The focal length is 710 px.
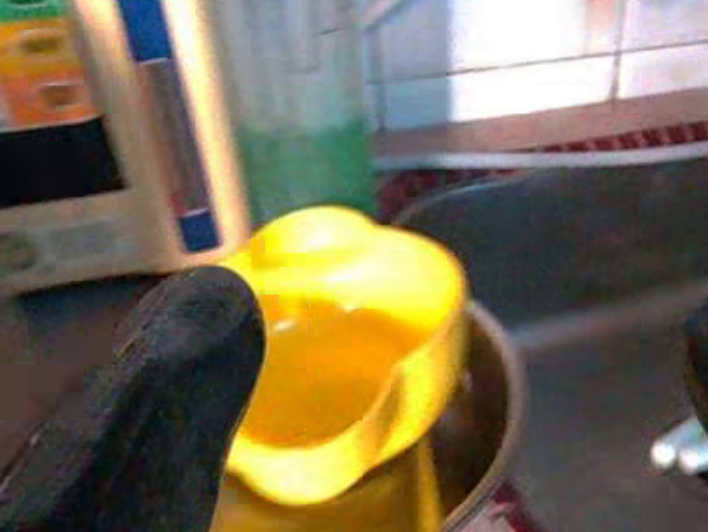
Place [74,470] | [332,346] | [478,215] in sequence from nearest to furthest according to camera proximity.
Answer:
[74,470], [332,346], [478,215]

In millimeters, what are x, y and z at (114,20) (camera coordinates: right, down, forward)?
(-91, -94, 283)

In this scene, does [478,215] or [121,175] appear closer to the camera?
[121,175]

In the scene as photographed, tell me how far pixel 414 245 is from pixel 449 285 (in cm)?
3.2

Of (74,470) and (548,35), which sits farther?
(548,35)

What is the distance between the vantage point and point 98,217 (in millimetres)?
321

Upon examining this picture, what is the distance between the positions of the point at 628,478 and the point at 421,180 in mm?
230

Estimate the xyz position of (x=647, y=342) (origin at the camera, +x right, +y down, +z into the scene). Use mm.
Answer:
(223, 59, 518)

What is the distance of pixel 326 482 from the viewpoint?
192 mm

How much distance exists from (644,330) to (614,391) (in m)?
0.07

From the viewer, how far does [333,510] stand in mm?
228

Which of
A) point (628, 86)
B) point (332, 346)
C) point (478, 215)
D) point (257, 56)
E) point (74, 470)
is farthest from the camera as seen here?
point (628, 86)

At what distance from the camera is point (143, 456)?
70 mm

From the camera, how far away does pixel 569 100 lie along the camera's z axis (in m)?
0.54

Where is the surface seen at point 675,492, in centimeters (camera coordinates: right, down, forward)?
(19.7, 13.9, 41.4)

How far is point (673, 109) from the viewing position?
0.52 meters

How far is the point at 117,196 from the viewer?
319mm

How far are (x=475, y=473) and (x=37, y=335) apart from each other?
8.24 inches

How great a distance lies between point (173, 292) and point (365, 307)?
0.573 feet

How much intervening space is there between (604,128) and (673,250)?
10.9 centimetres

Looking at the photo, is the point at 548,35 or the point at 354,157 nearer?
the point at 354,157

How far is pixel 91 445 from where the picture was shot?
0.219ft

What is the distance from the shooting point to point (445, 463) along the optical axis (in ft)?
0.77
